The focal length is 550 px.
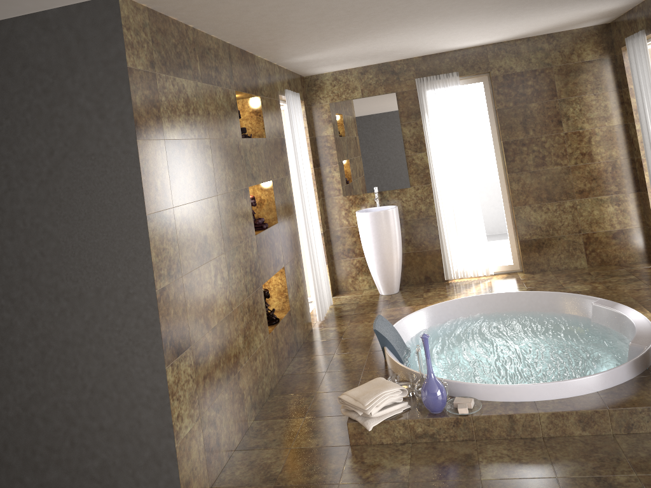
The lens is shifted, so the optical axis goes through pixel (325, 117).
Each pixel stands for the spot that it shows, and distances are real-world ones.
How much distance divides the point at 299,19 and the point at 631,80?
3.76 meters

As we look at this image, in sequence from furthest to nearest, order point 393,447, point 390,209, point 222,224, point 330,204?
point 330,204 → point 390,209 → point 222,224 → point 393,447

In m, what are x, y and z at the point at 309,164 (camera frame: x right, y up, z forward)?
(-0.17, -0.49, 5.77)

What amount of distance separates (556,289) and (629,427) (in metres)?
2.54

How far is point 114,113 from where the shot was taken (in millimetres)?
2645

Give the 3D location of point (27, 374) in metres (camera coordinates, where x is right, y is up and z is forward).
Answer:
(-1.46, -1.26, 2.69)

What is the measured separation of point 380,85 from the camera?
623cm

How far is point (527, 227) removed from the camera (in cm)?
587

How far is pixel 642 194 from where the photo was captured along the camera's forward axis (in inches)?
222

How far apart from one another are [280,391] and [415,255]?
2660 millimetres

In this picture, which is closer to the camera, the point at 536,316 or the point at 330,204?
the point at 536,316

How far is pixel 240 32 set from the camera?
3808 millimetres

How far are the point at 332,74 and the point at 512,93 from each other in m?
1.99

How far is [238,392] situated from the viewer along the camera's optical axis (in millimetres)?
3288

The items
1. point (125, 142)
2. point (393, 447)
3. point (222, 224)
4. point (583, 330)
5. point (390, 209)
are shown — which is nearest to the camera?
point (125, 142)

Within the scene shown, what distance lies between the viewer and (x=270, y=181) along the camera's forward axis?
4587 mm

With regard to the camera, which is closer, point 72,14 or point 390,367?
point 72,14

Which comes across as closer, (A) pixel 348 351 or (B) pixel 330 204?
(A) pixel 348 351

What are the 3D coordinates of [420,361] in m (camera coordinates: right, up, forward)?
(0.54, -1.39, 3.13)

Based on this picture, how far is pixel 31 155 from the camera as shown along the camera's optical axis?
8.95 feet

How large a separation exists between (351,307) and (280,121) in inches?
80.8

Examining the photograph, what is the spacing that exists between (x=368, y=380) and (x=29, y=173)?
7.74 ft

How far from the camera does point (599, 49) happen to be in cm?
579
